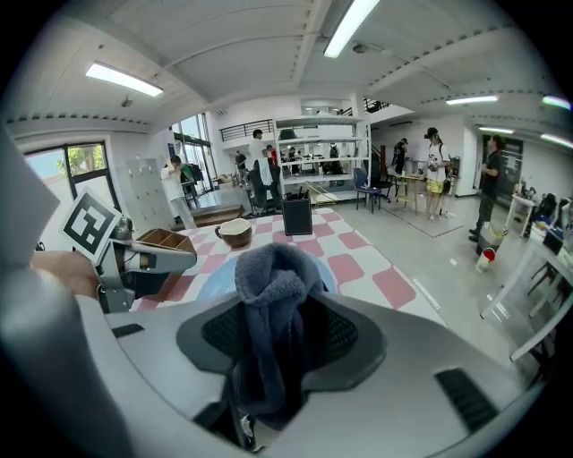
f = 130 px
How far apart, point to point, are the spot at (x=232, y=207) and the bunched cloth at (x=269, y=292)? Spell it out. Three thousand four hundred eighteen millimetres
Distance of the plate at (x=208, y=287) from the lens? Spell it out. Two hundred thirty-seven millimetres
How do the spot at (x=241, y=207) and the bunched cloth at (x=269, y=292) compare, which is closer to the camera? The bunched cloth at (x=269, y=292)
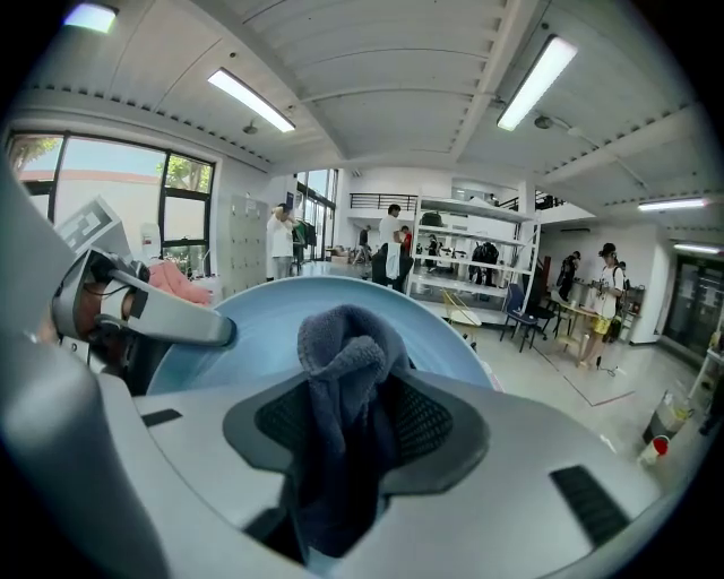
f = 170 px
How far apart, point to point, are the cloth at (x=339, y=372) and the plate at (x=244, y=323)? Spell it out. One hundred five millimetres
Distance of the cloth at (x=339, y=372) from the lens? Spell it out. Sixty-eight millimetres
How do the spot at (x=430, y=230) and the spot at (x=394, y=164) compare, which is closer to the camera? The spot at (x=430, y=230)
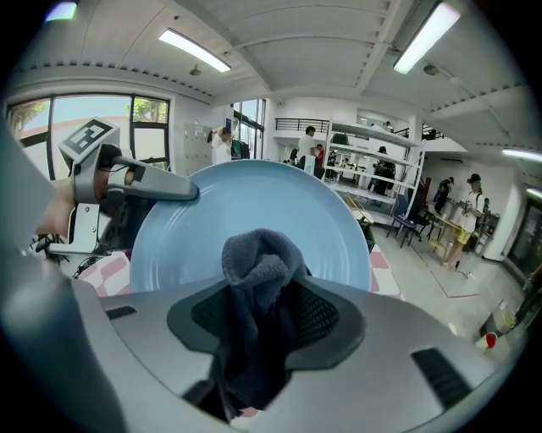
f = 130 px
How far apart, point to point, are the spot at (x=213, y=190) and the spot at (x=182, y=106)? Spell it out. Three thousand nine hundred forty-four millimetres
Distance of the spot at (x=213, y=190) from the lens? Spell it out. One hundred sixty-seven millimetres
How do the spot at (x=352, y=132) and the spot at (x=193, y=214) compare, which is closer to the camera? The spot at (x=193, y=214)
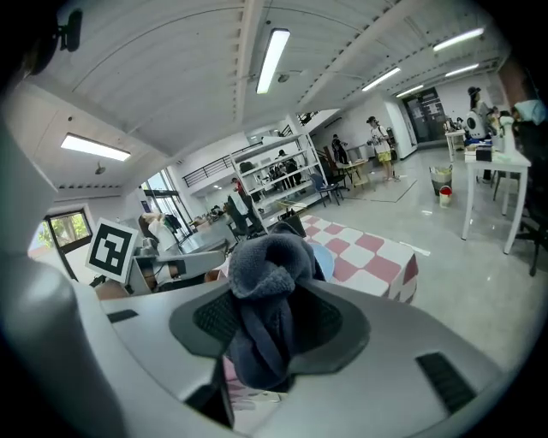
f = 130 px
How far apart, point to point, are the cloth at (x=264, y=304) and the spot at (x=253, y=111)? Spell it out. Three thousand seven hundred fifty-five millimetres
Distance of the spot at (x=348, y=195) from the lens? Spell it out. Two thousand nine hundred five millimetres
How do the cloth at (x=264, y=304) and the spot at (x=247, y=209) compare, which is closer to the camera? The cloth at (x=264, y=304)
